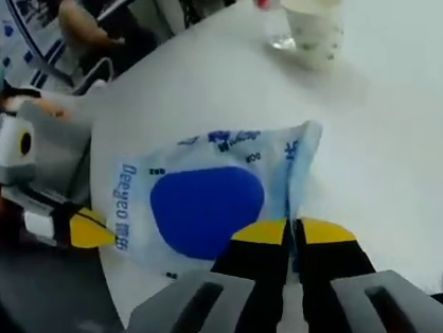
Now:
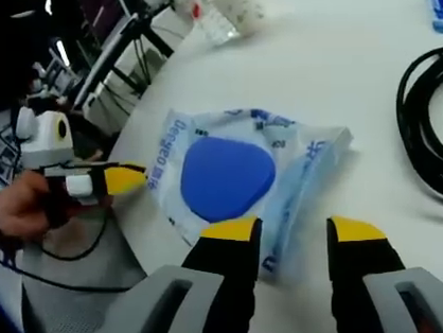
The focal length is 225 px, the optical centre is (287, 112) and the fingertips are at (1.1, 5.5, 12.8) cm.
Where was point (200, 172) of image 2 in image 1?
[174, 211]
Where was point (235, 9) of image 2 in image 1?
[306, 35]
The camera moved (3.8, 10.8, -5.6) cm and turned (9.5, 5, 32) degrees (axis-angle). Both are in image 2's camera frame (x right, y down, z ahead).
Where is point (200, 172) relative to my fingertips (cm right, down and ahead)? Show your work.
In image 1: (174, 211)
Lens distortion: too large to triangulate
Depth by eye ≈ 18.6 cm
Right of the camera ≈ -7.8 cm
Down from the camera ≈ 5.4 cm
Offset = (right, down, depth) - fingertips = (-7.8, 5.4, 18.6) - (1.1, 5.5, 12.8) = (-8.9, -0.1, 5.8) cm
Between the fingers? no
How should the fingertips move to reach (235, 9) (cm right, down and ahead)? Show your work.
In image 1: (306, 35)
Lens distortion: too large to triangulate
Depth by eye ≈ 28.3 cm
Right of the camera ≈ -7.2 cm
Down from the camera ≈ -14.4 cm
Offset = (right, down, depth) - fingertips = (-7.2, -14.4, 28.3) - (1.1, 5.5, 12.8) = (-8.3, -19.9, 15.5) cm
Between the fingers? no
